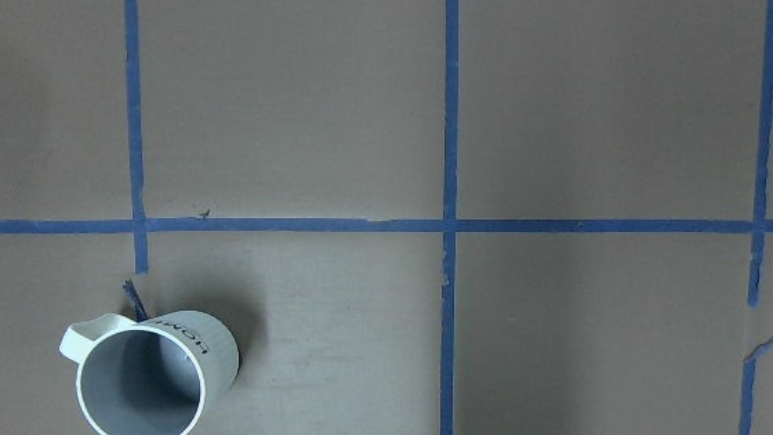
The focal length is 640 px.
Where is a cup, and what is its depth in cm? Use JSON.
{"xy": [151, 374], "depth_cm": 50.3}
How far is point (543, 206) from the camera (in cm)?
49.5
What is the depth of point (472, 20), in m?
0.479
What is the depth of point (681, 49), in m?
0.481
